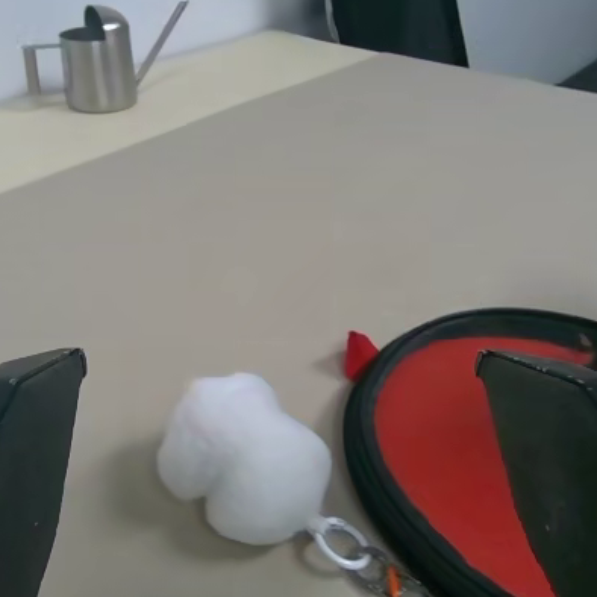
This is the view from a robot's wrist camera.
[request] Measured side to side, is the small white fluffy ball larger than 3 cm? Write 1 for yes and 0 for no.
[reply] 1
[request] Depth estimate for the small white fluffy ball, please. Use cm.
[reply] 21.0
